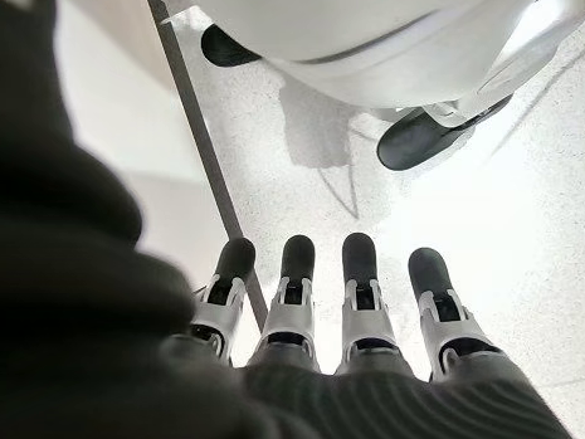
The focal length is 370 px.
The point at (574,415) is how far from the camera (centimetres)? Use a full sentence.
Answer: The distance between the lens and the point at (574,415) is 51.3 cm.
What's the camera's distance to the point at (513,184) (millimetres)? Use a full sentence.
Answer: The z-distance from the camera to the point at (513,184) is 514 mm.
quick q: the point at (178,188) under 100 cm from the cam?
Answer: yes
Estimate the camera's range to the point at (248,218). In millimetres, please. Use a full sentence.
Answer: Seen from the camera, the point at (248,218) lies at a depth of 607 mm.
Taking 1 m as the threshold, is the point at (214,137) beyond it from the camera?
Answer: no
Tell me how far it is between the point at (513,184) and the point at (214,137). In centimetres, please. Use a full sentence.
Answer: The segment joining the point at (513,184) and the point at (214,137) has a length of 44.4 cm.
